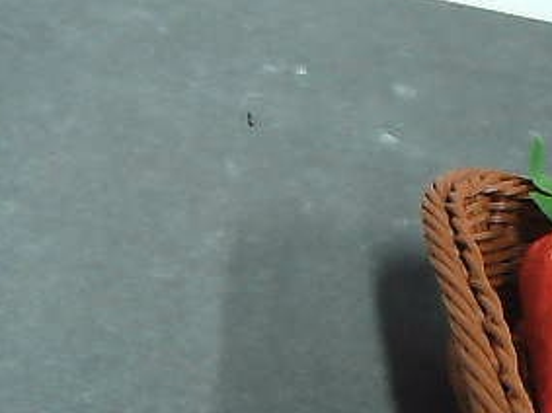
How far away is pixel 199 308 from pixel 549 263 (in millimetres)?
128

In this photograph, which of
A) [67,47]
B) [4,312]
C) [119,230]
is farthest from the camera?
[67,47]

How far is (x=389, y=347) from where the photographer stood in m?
0.35

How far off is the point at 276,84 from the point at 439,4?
26.6 centimetres

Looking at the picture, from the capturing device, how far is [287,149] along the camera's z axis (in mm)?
469

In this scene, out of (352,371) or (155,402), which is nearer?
(155,402)

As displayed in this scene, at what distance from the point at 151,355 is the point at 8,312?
5.4 cm

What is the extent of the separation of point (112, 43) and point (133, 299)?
243 mm

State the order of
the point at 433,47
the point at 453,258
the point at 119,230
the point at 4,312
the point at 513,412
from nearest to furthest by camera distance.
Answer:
the point at 513,412
the point at 453,258
the point at 4,312
the point at 119,230
the point at 433,47

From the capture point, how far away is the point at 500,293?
1.083 feet

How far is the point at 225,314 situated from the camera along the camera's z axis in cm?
34.1

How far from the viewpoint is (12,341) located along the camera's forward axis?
0.30m

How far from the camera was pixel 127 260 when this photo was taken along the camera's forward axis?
356 millimetres

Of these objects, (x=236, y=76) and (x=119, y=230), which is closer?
(x=119, y=230)

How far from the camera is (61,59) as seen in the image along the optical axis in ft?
1.64

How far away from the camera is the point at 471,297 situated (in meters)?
0.27

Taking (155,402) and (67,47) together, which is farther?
(67,47)

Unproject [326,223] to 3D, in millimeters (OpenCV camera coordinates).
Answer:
(24, 8, 415)

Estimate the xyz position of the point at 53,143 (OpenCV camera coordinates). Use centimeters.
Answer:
(-10.7, -3.1, 42.1)

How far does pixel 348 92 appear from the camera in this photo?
551 millimetres

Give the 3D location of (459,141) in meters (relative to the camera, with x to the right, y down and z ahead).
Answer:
(0.106, -0.038, 0.523)

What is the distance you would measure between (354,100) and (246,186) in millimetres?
140

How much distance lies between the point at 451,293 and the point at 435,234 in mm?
32
